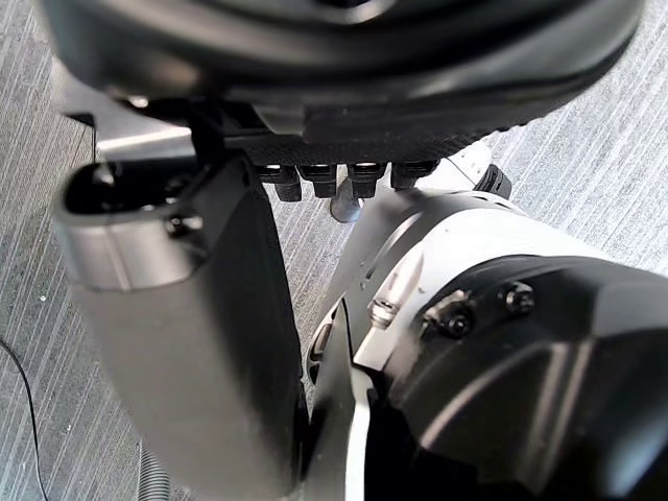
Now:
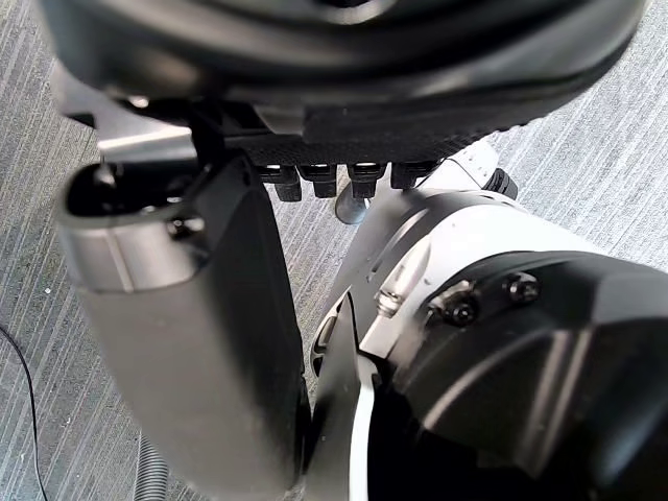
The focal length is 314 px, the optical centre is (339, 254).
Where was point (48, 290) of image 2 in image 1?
[43, 298]
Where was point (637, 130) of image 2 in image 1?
[629, 121]
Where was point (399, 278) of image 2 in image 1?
[392, 286]
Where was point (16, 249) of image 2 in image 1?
[9, 258]
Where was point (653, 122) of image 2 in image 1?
[645, 112]
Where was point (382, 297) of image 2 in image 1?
[375, 308]
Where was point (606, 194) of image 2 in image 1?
[600, 186]
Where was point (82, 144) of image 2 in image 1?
[73, 150]
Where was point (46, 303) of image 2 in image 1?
[42, 311]
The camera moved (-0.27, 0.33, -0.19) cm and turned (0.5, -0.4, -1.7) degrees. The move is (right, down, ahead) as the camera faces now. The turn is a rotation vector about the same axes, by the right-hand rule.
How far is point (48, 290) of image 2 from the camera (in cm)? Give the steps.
Match in image 1: (43, 298)
Lens distortion: small
Without the rotation = (43, 298) rotated by (-0.5, 0.4, 1.7) degrees = (46, 292)
Disparity in x = 46 - 48 = -2 px, too small to triangulate
Estimated depth ≈ 64.3 cm
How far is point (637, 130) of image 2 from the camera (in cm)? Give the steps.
Match in image 1: (629, 121)
Lens distortion: small
Without the rotation = (629, 121) rotated by (-0.5, 0.4, 1.7) degrees = (636, 132)
Disparity in y = 132 - 130 = 2 px, too small to triangulate
Estimated depth ≈ 52.8 cm
